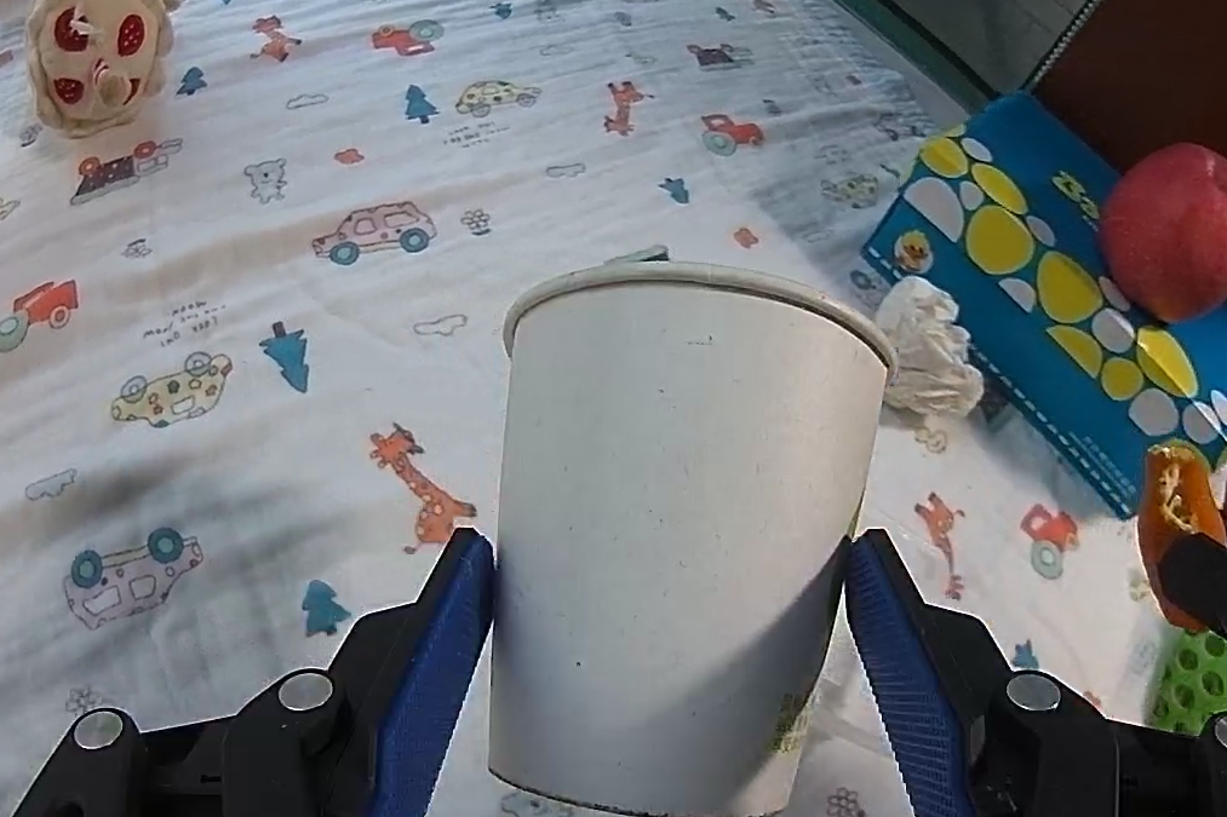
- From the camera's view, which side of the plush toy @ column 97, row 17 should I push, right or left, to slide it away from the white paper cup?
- Right
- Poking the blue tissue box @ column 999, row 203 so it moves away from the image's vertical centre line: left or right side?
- Left
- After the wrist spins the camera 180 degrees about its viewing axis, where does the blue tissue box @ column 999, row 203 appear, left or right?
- Left
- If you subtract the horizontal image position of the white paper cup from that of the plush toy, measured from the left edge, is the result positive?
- No
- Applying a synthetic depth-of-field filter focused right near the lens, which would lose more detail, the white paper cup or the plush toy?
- The plush toy
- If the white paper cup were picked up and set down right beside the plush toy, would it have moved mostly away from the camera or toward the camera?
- Away from the camera
